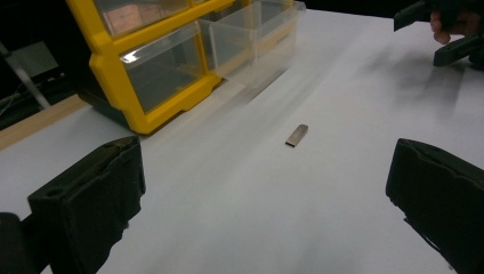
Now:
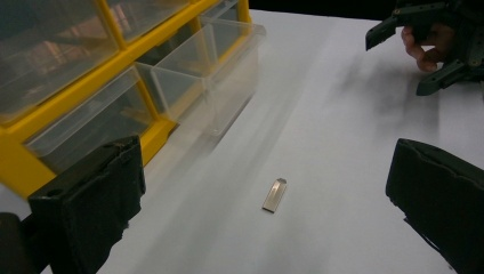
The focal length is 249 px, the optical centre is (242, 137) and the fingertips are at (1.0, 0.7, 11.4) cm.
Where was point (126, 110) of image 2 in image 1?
[181, 66]
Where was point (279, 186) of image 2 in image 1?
[302, 130]
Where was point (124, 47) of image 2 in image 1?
[193, 5]
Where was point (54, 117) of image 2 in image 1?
[139, 42]
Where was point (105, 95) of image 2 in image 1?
[173, 37]
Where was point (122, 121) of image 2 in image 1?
[176, 74]
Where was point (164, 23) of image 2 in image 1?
out of view
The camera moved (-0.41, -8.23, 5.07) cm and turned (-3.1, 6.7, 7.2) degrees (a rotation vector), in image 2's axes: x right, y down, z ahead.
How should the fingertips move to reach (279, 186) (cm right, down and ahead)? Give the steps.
Match in image 1: (302, 130)
Lens distortion: small
Without the rotation = (302, 130) rotated by (3.1, -6.7, -7.2) degrees = (270, 111)
Shift in y = 111 - 186 = -75 px
Pixels from centre = 111 - 137 = -26 px
Depth = (focal length * move down - pixels from centre * move ahead) / shift = (249 * (-8.23) - (-26) * 5.07) / (-75) = (-2049.27 - (-131.82)) / (-75) = -1917.45 / (-75) = 25.6 cm
Right of the camera = (x - centre x) * depth / focal length = (279 - 242) * 25.6 / 249 = 3.8 cm
Down from the camera = (y - centre y) * depth / focal length = (186 - 137) * 25.6 / 249 = 5.0 cm
Offset = (right, down, depth) - fingertips = (3.8, 5.0, 25.6) - (1.0, 0.7, 11.4) = (2.8, 4.3, 14.2) cm
Between the fingers? no
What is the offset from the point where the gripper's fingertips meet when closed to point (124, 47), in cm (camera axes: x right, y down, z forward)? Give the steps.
Match in image 1: (193, 5)
Lens distortion: small
Without the rotation = (193, 5) rotated by (3.1, -6.7, -7.2) degrees = (142, -8)
Shift in y = -8 - 47 = -55 px
Pixels from centre = -8 - 137 = -145 px
Depth = (focal length * move down - pixels from centre * move ahead) / shift = (249 * (-8.23) - (-145) * 5.07) / (-55) = (-2049.27 - (-735.15)) / (-55) = -1314.12 / (-55) = 23.9 cm
Right of the camera = (x - centre x) * depth / focal length = (124 - 242) * 23.9 / 249 = -11.3 cm
Down from the camera = (y - centre y) * depth / focal length = (47 - 137) * 23.9 / 249 = -8.6 cm
Offset = (right, down, depth) - fingertips = (-11.3, -8.6, 23.9) - (1.0, 0.7, 11.4) = (-12.3, -9.3, 12.5) cm
Between the fingers? no
